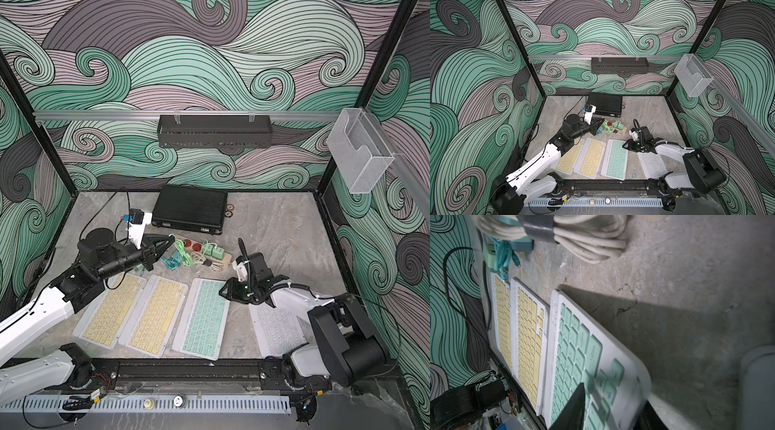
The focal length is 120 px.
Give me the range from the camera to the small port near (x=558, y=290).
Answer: 5.9 inches
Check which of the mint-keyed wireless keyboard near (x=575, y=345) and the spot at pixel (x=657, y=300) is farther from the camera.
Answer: the mint-keyed wireless keyboard near (x=575, y=345)
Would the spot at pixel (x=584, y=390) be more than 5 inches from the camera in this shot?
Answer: no
